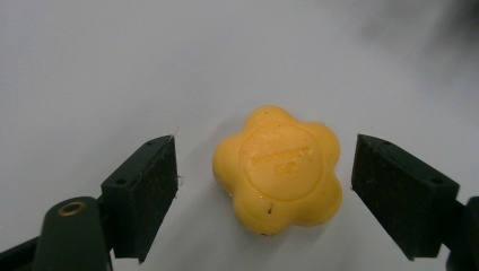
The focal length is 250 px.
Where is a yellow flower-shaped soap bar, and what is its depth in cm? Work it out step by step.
Location: (275, 160)
Opposite edges: (218, 181), (338, 155)
Size in the image = sqrt((338 - 218)**2 + (181 - 155)**2) = 123 px
Real size ~ 5.8 cm
Distance = focal length * real size / size in the image = 250 * 5.8 / 123 = 11.8 cm
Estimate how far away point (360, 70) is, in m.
0.177
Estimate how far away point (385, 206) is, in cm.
8.0
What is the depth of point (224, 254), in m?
0.128
